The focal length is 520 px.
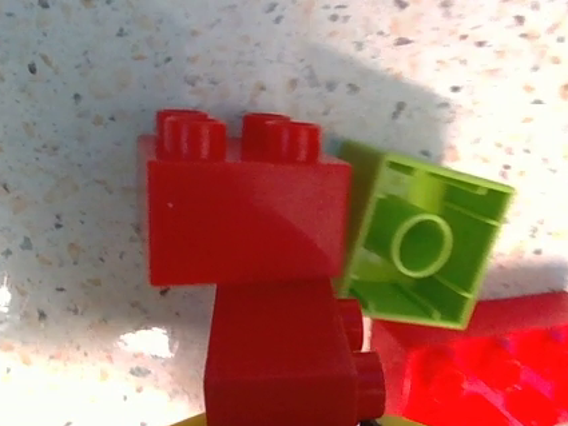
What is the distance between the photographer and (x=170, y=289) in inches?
4.41

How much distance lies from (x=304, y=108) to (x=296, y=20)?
0.02m

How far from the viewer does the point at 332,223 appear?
0.08 metres

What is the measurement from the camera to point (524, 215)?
13.6 centimetres

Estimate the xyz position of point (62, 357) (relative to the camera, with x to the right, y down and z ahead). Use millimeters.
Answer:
(-47, 31, 108)

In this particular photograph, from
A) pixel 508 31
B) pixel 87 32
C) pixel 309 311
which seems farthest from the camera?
pixel 508 31

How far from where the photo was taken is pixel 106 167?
0.10 m

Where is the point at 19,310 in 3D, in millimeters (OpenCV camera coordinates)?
(-53, 20, 103)

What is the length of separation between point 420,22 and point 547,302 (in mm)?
83

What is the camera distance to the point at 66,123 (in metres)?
0.10

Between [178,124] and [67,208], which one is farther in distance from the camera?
[67,208]

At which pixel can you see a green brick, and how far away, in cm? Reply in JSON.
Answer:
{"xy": [428, 246], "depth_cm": 10.6}

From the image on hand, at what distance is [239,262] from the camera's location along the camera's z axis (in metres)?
0.08

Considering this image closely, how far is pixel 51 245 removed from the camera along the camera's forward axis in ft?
0.34

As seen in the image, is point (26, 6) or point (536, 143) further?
point (536, 143)

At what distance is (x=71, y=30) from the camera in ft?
0.31

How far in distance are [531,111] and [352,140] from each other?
49 mm

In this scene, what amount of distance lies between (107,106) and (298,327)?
5.7 cm
